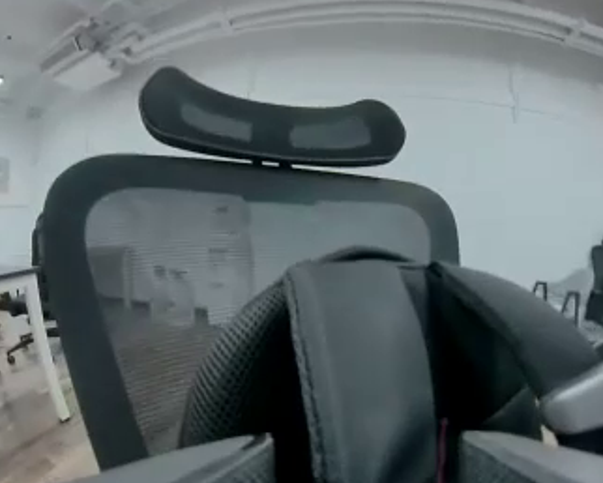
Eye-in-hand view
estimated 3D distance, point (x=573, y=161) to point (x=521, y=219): 0.8 m
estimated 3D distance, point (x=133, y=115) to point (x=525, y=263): 4.5 m
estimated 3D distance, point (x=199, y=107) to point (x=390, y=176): 2.2 m
